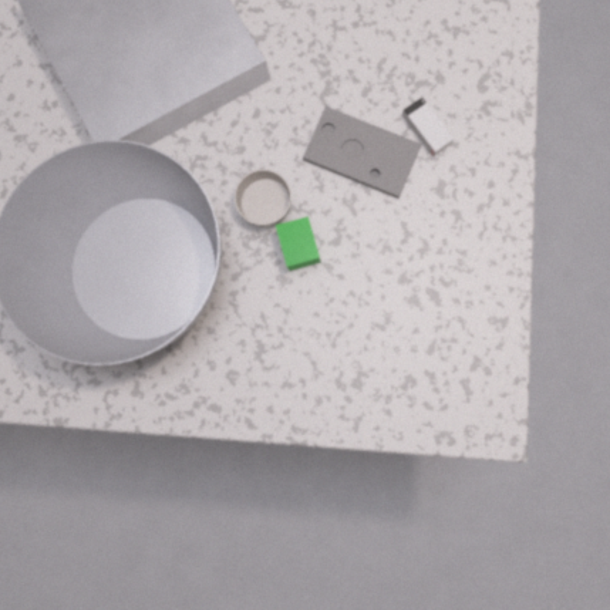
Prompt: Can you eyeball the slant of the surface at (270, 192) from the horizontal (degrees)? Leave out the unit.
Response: 0

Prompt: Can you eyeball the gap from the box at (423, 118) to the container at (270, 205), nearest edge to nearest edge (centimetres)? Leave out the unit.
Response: 14.7

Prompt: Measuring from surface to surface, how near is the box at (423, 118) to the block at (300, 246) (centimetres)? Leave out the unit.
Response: 15.0

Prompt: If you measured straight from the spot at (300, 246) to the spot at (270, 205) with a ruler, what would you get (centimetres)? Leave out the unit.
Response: 6.6

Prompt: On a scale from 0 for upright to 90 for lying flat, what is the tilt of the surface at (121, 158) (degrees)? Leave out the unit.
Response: 11

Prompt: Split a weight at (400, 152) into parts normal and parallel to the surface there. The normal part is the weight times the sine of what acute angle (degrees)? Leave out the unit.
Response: 90

